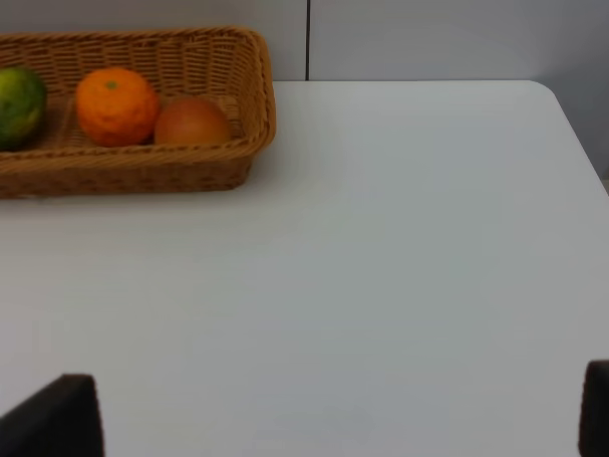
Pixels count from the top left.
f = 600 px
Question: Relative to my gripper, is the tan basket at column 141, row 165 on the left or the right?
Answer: Left

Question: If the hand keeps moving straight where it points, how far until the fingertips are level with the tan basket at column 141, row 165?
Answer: Approximately 361 millimeters

